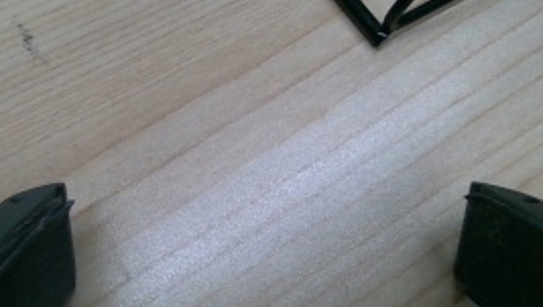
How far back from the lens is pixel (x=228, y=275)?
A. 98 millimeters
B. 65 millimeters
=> A.
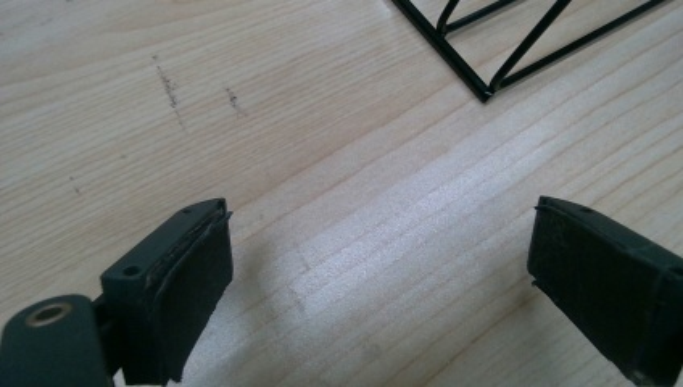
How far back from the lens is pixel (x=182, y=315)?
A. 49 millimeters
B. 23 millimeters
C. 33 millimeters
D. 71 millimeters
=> D.
